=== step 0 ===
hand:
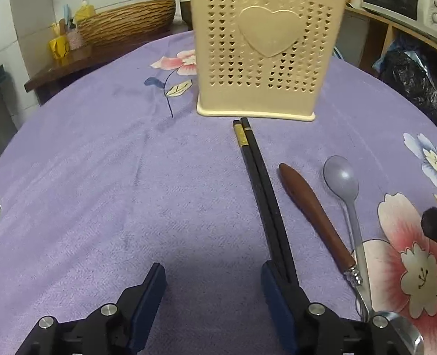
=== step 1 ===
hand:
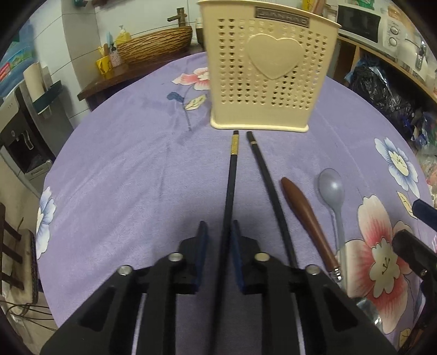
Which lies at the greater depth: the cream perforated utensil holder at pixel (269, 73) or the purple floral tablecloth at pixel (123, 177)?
the purple floral tablecloth
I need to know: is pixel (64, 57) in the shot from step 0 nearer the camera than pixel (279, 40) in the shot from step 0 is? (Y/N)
N
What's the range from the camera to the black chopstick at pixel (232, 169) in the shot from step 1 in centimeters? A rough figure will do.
16 cm
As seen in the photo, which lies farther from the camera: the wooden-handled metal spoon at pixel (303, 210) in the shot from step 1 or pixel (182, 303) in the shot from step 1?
the wooden-handled metal spoon at pixel (303, 210) in the shot from step 1
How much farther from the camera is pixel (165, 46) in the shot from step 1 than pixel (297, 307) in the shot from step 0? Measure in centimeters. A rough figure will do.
43 cm
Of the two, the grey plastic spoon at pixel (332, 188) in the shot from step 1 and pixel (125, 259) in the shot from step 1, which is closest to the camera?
pixel (125, 259) in the shot from step 1
